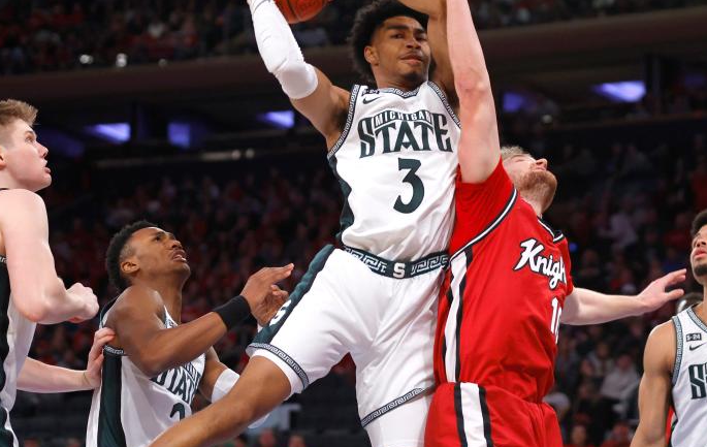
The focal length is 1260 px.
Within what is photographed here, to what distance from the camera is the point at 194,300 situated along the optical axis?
1856cm

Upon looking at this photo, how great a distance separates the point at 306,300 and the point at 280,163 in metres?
17.3

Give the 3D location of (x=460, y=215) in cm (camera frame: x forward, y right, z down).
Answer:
(489, 42, -3)

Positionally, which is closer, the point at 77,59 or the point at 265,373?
the point at 265,373

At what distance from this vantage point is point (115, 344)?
5632mm

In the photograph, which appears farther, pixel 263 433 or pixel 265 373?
pixel 263 433

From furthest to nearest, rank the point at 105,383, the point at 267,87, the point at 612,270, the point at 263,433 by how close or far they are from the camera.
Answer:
the point at 267,87 → the point at 612,270 → the point at 263,433 → the point at 105,383

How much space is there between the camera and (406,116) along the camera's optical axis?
16.4 feet

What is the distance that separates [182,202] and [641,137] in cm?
786

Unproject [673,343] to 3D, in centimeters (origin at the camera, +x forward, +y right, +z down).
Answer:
(649, 165, 62)

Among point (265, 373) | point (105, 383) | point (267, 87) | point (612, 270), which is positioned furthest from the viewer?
point (267, 87)

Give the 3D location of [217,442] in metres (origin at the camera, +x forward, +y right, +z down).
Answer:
(4.53, -0.49, 0.79)

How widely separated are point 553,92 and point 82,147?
9.79 meters

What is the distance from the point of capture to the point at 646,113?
65.3ft

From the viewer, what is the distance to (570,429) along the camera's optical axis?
43.7 ft

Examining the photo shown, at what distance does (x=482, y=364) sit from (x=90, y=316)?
1432 mm

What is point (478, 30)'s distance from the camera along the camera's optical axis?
19732 mm

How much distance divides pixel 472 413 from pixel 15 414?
1328cm

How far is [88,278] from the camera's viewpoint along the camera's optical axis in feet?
66.4

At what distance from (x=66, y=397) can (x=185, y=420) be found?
12721mm

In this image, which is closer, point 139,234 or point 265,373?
point 265,373

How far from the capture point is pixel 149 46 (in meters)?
21.9

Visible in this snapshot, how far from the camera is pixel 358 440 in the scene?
46.1 feet
